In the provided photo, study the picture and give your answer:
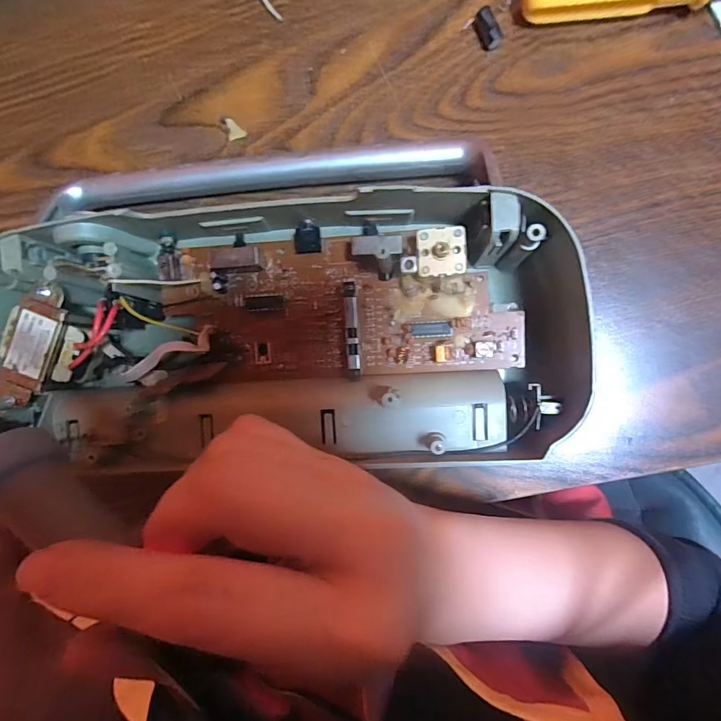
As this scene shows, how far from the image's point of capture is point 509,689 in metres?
0.169

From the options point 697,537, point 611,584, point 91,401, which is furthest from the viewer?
point 697,537

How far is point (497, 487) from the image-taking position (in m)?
0.229

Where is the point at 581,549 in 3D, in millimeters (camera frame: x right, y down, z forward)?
(104, 90, 192)

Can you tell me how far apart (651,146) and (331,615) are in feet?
0.846

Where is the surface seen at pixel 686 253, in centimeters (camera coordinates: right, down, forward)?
(16.5, -5.3, 22.1)

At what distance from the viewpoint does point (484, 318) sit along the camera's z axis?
20.7 cm

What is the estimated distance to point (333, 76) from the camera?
236mm

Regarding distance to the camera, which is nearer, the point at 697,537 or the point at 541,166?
the point at 541,166

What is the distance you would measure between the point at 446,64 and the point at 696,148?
0.428 ft

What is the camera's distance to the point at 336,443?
197 mm

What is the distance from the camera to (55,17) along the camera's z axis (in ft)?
0.779

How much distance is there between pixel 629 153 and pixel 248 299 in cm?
20.4

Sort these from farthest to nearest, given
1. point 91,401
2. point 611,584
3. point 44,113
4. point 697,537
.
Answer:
1. point 697,537
2. point 44,113
3. point 91,401
4. point 611,584

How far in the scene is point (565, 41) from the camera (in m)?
0.225

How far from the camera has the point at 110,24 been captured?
24.0cm

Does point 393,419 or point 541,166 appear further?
point 541,166

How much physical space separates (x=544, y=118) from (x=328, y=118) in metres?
0.110

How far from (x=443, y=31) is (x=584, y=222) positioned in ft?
0.393

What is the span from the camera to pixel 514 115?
227 millimetres

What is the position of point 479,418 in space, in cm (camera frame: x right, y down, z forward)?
(5.5, 2.8, 19.2)

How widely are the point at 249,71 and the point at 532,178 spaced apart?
15.9cm

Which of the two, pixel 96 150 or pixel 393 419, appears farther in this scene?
pixel 96 150
